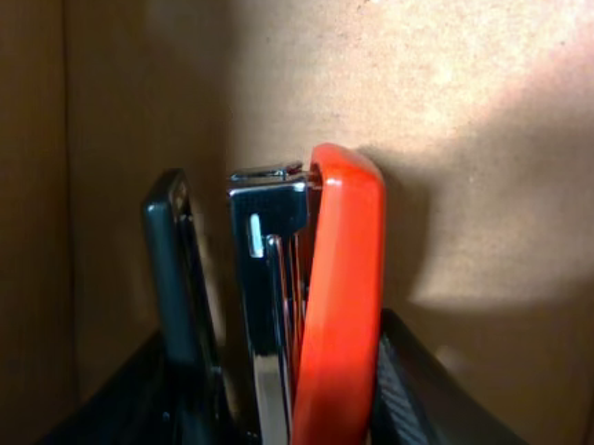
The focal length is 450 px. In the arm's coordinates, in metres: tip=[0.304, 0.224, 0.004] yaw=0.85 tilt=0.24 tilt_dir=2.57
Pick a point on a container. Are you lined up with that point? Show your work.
Container: pixel (491, 113)
Where the gripper would land: (265, 358)
Error right in the image ~ 0.049 m
Error up in the image ~ 0.051 m
Image right, in the arm's axes = (cos(yaw), sin(yaw)) = (cos(0.85), sin(0.85)) = (0.660, 0.751)
Image up, in the arm's axes = (-sin(yaw), cos(yaw)) = (-0.751, 0.660)
Move = error right * image right + error up * image up = 0.049 * (0.660, 0.751) + 0.051 * (-0.751, 0.660) = (-0.006, 0.070) m
New position = tip + move = (0.304, 0.224) + (-0.006, 0.070) = (0.298, 0.294) m
Length of the move = sqrt((-0.006)**2 + 0.070**2) = 0.070 m
Lined up (within 0.02 m)? 0.070 >= 0.02, so no
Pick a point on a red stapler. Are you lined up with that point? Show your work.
Red stapler: pixel (338, 292)
Where the gripper would land: (265, 358)
Error right in the image ~ 0.013 m
Error up in the image ~ 0.021 m
Image right, in the arm's axes = (cos(yaw), sin(yaw)) = (cos(0.85), sin(0.85)) = (0.660, 0.751)
Image up, in the arm's axes = (-sin(yaw), cos(yaw)) = (-0.751, 0.660)
Move = error right * image right + error up * image up = 0.013 * (0.660, 0.751) + 0.021 * (-0.751, 0.660) = (-0.007, 0.024) m
New position = tip + move = (0.304, 0.224) + (-0.007, 0.024) = (0.297, 0.248) m
Length of the move = sqrt((-0.007)**2 + 0.024**2) = 0.025 m
Lined up (within 0.02 m)? 0.025 >= 0.02, so no
